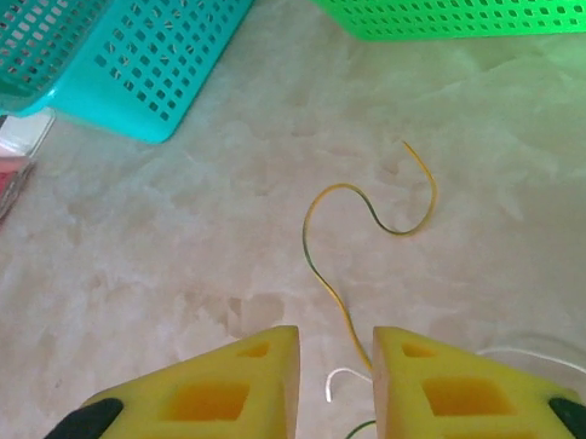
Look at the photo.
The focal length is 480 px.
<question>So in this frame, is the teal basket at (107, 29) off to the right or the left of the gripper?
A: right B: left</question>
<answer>B</answer>
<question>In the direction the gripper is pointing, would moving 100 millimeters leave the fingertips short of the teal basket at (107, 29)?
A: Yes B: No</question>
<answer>A</answer>
